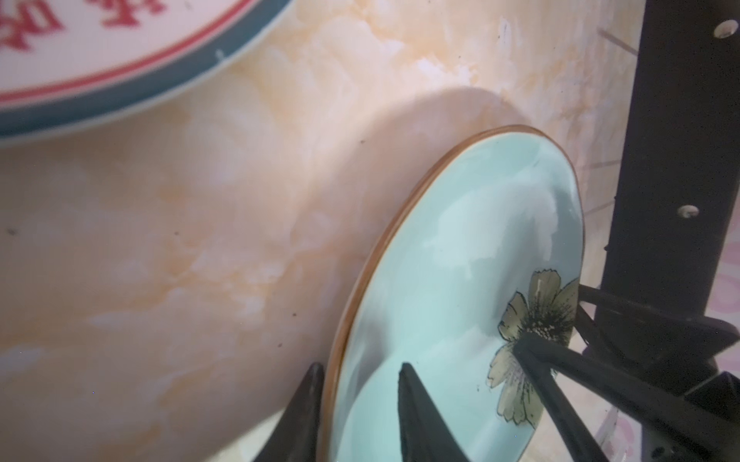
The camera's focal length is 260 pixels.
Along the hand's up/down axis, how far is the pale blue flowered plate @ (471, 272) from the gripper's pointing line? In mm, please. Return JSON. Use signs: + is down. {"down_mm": -13}
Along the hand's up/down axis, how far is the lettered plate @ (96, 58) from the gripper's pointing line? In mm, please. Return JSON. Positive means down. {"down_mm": -93}
